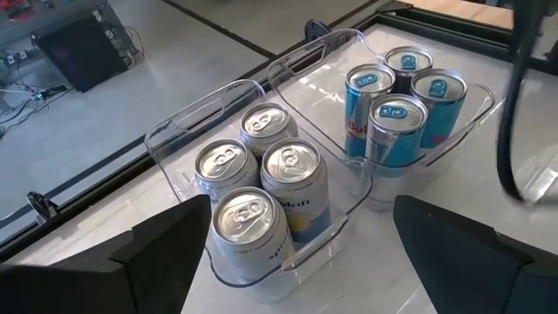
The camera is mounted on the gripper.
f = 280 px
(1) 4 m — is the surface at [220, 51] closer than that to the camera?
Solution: Yes
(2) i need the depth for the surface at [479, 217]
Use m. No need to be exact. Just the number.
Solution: 0.3
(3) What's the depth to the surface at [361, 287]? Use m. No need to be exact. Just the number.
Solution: 0.3
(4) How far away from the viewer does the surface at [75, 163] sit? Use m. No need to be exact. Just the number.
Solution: 1.9
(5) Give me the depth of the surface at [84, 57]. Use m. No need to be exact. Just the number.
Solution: 2.3
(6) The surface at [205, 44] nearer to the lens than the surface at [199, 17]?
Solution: Yes
